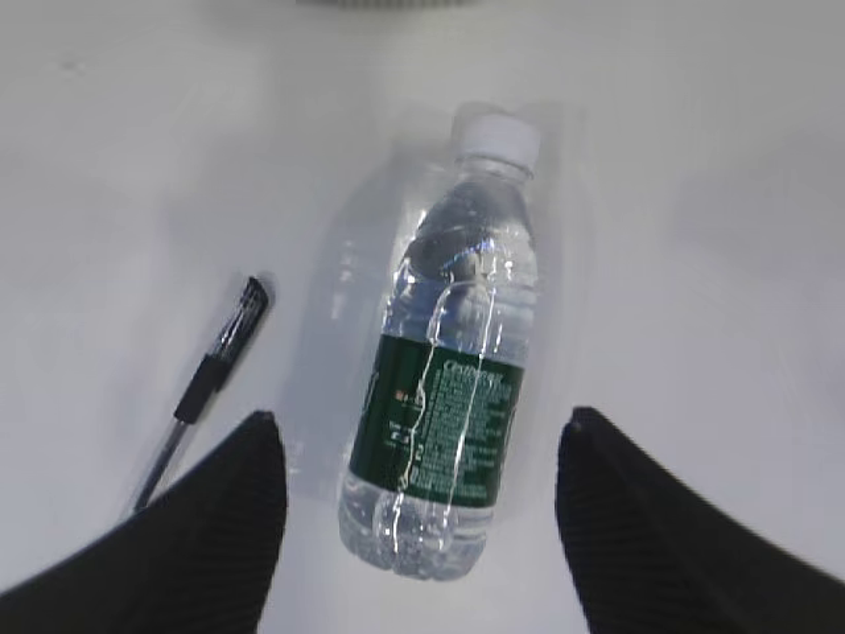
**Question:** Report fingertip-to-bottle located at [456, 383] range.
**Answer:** I estimate 4.6 inches.

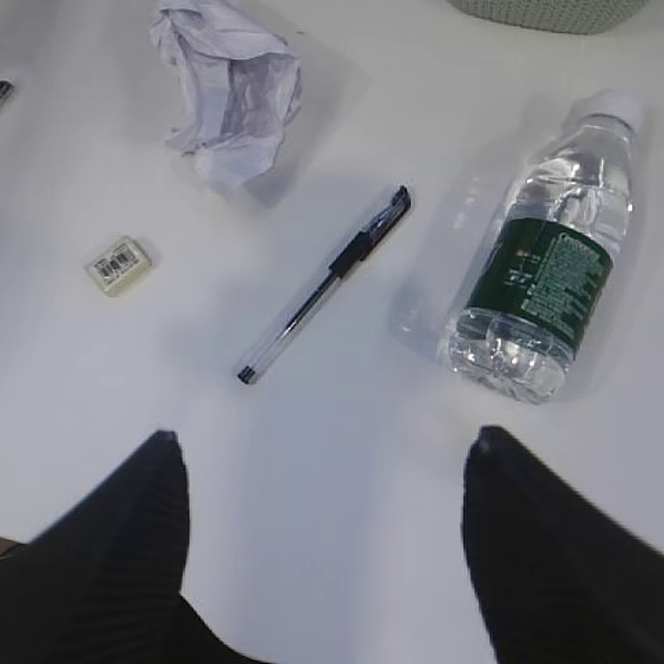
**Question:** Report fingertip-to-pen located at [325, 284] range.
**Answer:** I estimate 11.0 inches.

